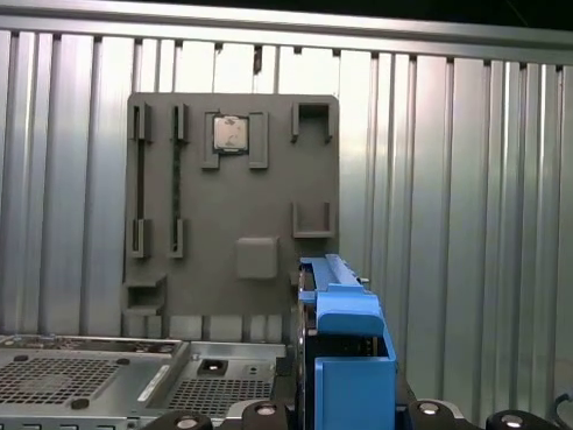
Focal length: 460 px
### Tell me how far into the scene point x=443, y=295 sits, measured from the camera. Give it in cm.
46.9 cm

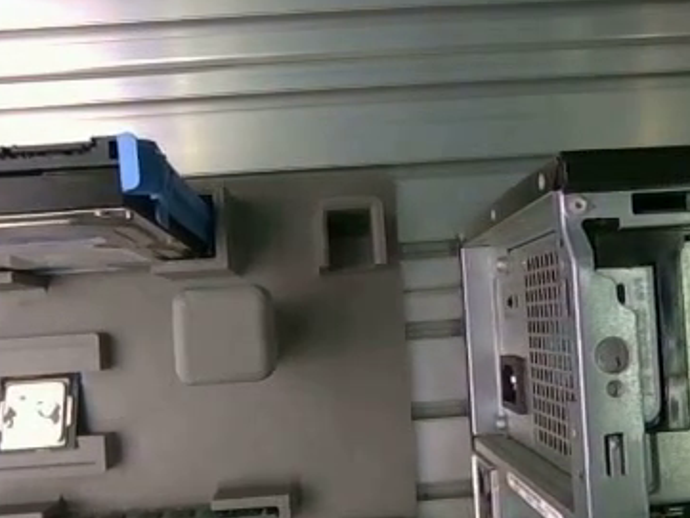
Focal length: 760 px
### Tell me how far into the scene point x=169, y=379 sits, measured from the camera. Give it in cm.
36.4 cm

